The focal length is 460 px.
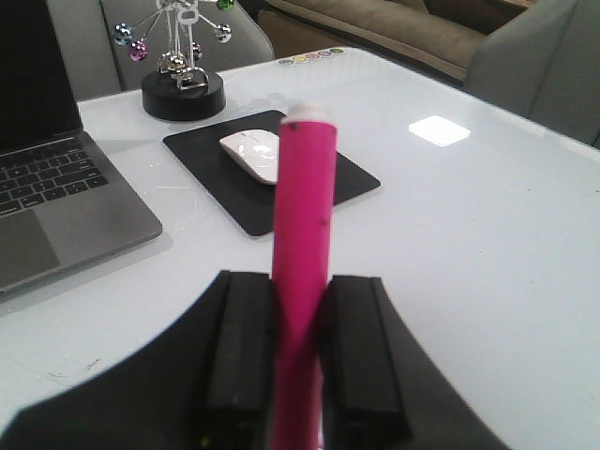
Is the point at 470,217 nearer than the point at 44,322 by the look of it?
No

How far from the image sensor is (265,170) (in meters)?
0.462

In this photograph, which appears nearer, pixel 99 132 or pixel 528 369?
pixel 528 369

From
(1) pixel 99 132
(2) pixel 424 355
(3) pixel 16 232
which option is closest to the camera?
(2) pixel 424 355

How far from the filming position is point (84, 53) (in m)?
0.743

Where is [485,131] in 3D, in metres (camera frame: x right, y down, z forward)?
(0.240, -0.095, 0.603)

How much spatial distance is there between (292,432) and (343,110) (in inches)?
21.87

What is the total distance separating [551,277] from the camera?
0.395m

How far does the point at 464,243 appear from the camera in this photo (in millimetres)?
423

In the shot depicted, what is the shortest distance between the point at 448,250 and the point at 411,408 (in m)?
0.361

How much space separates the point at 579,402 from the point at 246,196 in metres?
0.314

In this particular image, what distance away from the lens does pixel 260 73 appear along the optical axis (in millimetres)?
717

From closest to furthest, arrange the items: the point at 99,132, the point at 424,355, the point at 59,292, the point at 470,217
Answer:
1. the point at 424,355
2. the point at 59,292
3. the point at 470,217
4. the point at 99,132

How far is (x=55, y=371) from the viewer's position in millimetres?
298

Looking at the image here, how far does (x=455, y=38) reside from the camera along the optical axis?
3.795ft

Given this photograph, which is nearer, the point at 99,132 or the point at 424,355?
the point at 424,355

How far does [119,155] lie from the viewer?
50.7 centimetres

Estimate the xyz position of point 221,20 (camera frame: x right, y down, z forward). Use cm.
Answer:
(-13.2, -30.7, 77.1)

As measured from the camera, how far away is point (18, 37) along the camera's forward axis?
45.2cm

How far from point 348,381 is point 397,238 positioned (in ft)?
1.165

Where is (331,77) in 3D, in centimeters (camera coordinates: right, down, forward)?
(4.8, -19.9, 72.4)

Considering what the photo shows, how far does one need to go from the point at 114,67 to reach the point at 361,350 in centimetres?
81.7

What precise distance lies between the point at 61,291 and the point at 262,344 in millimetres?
319
